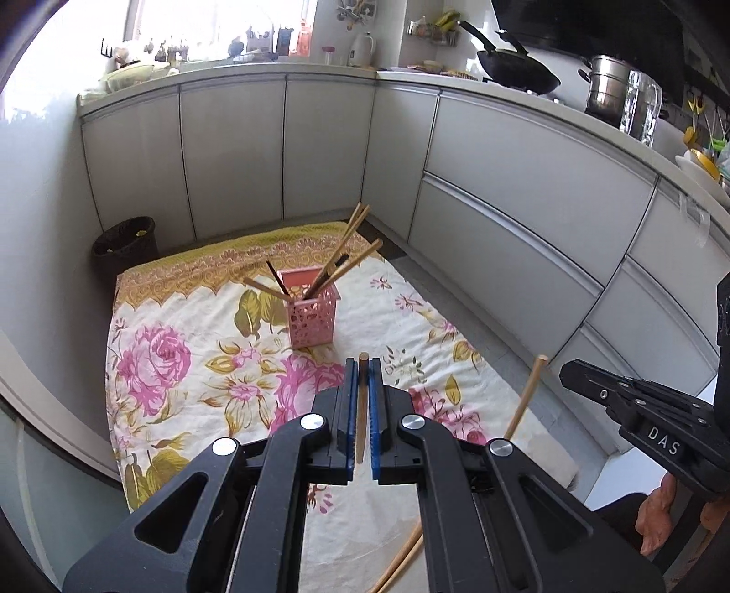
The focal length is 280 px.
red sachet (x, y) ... no red sachet in this image
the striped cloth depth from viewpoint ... not in view
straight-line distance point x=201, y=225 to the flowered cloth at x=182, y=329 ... 768mm
